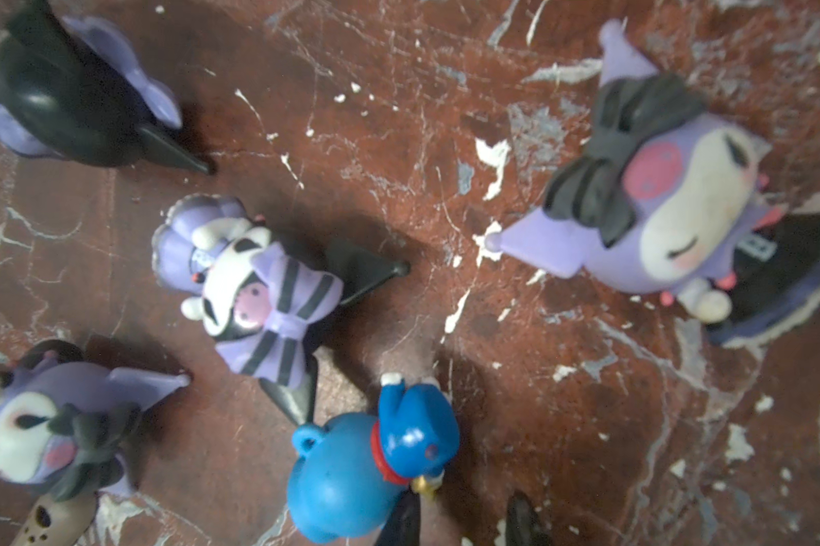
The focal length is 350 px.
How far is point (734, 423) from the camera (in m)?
0.090
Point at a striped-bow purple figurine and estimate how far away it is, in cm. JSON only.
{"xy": [255, 296], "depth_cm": 8.4}
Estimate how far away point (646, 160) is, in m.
0.066
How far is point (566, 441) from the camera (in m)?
0.099
